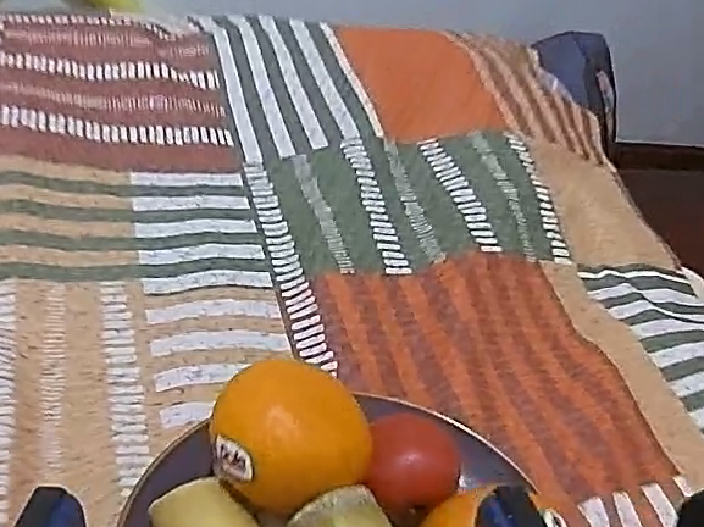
Question: If the red tomato located at <414, 455> tows the stickered orange located at <284, 427> behind it, which way is the pair heading in the image, right or left?
A. left
B. right
Answer: B

Question: If things can only be pushed leftward in the camera's view, which of the stickered orange located at <284, 427> or the red tomato located at <414, 455> should be pushed to widen the gap between them?
A. the red tomato
B. the stickered orange
Answer: B

